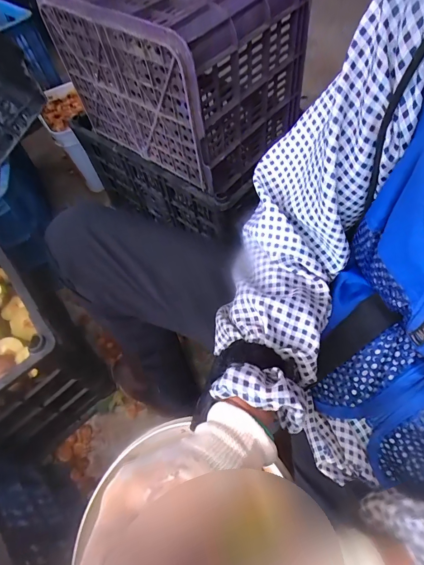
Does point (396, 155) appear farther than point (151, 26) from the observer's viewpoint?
No

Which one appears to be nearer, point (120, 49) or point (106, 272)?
point (106, 272)

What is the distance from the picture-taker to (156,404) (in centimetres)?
65.4

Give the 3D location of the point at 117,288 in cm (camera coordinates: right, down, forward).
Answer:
(-12.1, 0.7, 44.3)

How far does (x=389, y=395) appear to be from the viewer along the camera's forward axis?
0.290m

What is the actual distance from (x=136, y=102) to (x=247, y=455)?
0.584 m

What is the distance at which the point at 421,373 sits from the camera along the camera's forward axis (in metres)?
0.277

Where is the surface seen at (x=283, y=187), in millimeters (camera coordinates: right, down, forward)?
(72, -96, 330)

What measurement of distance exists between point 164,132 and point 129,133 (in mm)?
130

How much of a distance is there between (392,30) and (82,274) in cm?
39.2

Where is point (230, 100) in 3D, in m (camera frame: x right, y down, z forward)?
(0.030, -0.305, 0.543)

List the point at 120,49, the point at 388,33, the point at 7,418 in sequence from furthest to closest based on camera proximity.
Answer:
1. the point at 7,418
2. the point at 120,49
3. the point at 388,33

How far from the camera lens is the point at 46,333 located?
515 millimetres

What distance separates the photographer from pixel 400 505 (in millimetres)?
214

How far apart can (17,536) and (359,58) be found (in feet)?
2.030

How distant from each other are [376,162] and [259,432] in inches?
8.09

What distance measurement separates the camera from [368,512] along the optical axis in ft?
0.765

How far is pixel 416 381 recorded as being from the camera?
0.278 meters

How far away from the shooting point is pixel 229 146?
2.033ft

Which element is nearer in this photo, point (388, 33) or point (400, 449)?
point (388, 33)

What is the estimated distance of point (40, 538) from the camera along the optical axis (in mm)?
490

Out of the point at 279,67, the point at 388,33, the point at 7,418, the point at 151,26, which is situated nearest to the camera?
the point at 388,33

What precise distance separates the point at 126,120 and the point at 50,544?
2.279 feet
